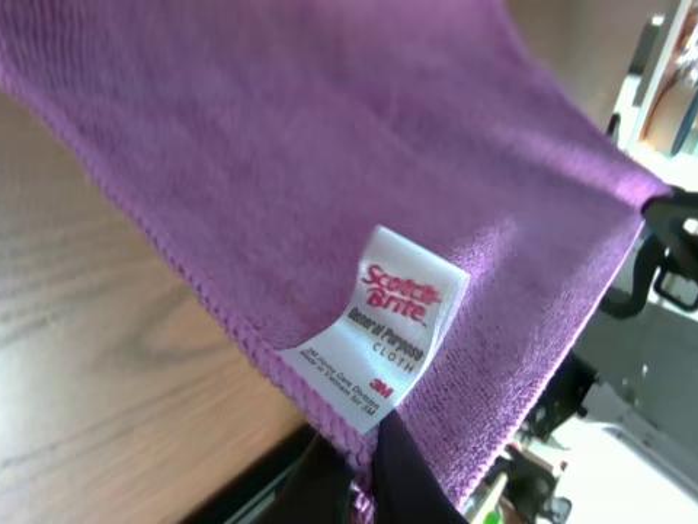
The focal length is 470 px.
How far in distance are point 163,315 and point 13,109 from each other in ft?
0.385

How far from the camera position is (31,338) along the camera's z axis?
0.198 m

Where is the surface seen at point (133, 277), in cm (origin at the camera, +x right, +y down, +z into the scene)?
(-10.2, 0.7, 22.4)

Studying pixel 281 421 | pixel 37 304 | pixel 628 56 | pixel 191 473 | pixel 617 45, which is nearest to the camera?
pixel 37 304

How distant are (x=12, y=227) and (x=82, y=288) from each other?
0.130ft

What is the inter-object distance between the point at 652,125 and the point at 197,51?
48.64 inches

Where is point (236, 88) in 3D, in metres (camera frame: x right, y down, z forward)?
(-0.049, -0.075, 0.204)

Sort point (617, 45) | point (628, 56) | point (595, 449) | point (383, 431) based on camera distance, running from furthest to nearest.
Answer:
point (628, 56), point (617, 45), point (595, 449), point (383, 431)

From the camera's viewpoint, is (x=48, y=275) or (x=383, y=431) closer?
(x=383, y=431)

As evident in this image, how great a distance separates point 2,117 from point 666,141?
1301 mm

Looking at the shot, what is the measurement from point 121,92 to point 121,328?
4.45 inches

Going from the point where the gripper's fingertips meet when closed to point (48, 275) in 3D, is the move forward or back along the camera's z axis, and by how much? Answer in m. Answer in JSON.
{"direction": "forward", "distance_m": 0.099}

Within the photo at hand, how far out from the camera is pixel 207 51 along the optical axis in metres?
0.197

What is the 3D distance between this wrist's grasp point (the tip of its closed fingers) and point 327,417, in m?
0.015

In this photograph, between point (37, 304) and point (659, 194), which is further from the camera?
point (659, 194)

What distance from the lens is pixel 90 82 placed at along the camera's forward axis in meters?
0.168

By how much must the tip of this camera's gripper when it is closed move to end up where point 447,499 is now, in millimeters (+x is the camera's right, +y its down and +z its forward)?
(11, -4, -36)

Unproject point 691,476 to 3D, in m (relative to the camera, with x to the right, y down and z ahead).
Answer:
(0.319, 0.200, 0.428)

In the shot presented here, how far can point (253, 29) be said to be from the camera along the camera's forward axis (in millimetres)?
211

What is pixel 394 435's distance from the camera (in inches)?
3.05

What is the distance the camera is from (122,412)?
25.1 centimetres

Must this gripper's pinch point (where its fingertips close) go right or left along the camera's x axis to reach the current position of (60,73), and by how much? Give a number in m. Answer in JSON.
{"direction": "left", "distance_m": 0.099}

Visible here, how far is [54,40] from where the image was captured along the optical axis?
158 mm

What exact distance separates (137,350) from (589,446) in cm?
42.6

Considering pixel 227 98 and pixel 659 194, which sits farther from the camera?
pixel 659 194

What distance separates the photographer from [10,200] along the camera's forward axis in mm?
173

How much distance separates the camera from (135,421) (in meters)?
0.260
